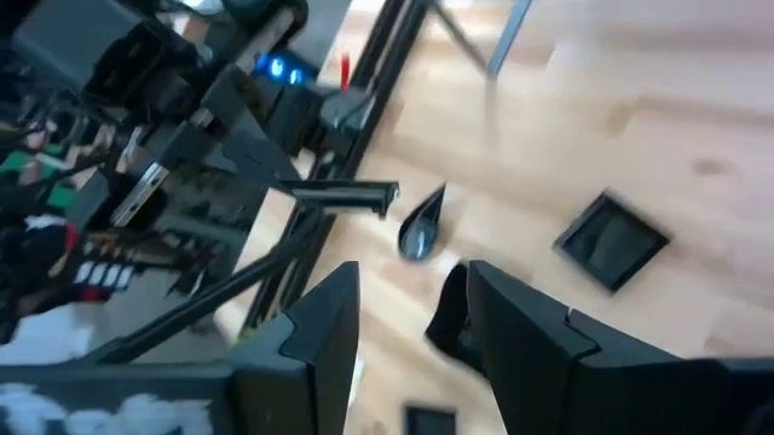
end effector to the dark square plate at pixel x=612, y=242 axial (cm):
19.6
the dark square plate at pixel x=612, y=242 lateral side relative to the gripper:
right
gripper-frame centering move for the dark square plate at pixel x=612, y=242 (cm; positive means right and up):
17.5, -7.8
